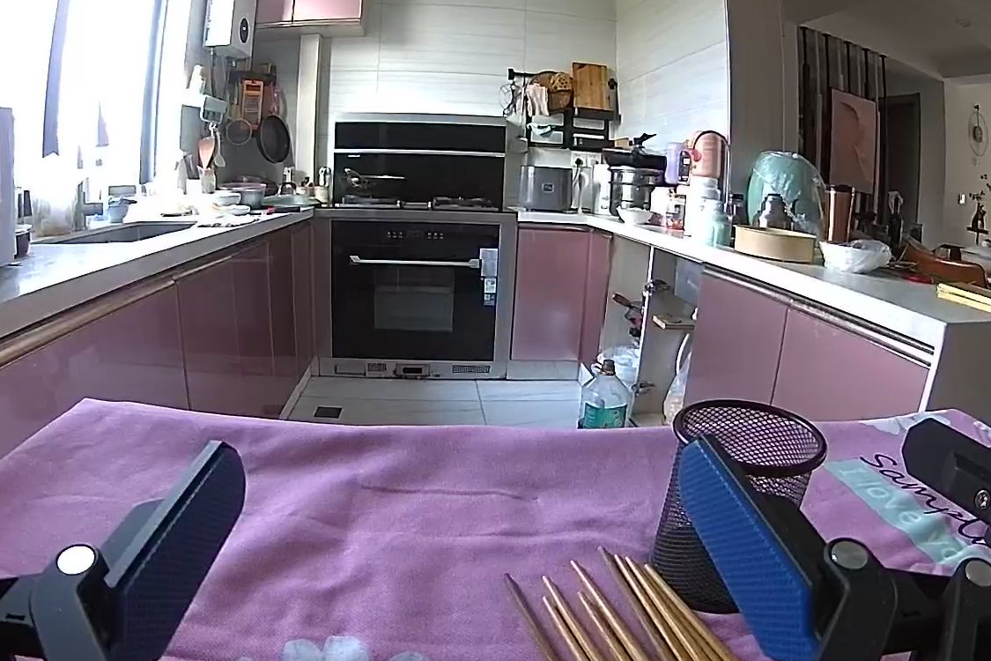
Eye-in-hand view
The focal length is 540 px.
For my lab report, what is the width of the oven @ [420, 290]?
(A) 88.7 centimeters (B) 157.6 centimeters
A

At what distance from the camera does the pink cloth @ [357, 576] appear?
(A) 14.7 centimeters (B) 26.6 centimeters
B

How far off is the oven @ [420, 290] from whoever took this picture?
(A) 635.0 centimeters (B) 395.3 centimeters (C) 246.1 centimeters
C

